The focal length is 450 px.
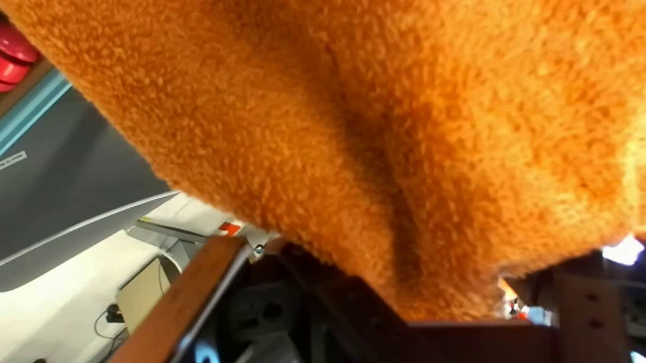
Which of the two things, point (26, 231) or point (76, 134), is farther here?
point (76, 134)

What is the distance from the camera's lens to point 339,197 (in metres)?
0.117

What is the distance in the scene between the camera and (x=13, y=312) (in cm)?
163.5

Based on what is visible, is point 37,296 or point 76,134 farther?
point 37,296

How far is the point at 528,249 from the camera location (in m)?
0.105

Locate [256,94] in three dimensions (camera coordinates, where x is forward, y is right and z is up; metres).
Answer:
(0.117, -0.017, 0.023)

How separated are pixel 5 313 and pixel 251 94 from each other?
1909 millimetres

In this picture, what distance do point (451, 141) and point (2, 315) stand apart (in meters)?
1.943

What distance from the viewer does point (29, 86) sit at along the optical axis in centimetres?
39.7

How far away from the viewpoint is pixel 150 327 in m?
0.092

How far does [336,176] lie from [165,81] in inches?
2.01

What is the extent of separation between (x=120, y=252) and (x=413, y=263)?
181.2 centimetres

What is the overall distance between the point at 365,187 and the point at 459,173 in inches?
1.00

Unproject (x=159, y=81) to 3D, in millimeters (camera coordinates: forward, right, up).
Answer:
(120, -43, 26)

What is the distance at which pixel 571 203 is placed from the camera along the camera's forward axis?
0.344 feet

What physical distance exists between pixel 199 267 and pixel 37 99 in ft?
1.226

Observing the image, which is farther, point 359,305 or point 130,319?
point 130,319

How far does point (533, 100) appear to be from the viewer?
0.349 feet

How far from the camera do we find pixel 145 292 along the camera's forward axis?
6.005 feet

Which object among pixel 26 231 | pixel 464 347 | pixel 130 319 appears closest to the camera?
pixel 464 347

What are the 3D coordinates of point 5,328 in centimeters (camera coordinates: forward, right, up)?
(167.2, -113.0, -52.5)

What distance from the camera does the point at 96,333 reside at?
6.635 feet

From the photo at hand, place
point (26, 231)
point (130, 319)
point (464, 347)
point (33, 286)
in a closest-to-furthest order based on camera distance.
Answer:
1. point (464, 347)
2. point (26, 231)
3. point (33, 286)
4. point (130, 319)
